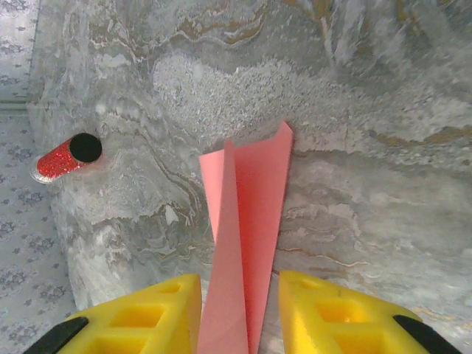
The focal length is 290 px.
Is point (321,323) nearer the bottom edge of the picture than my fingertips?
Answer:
yes
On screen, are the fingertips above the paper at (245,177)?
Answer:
no
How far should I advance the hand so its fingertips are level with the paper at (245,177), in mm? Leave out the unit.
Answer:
93
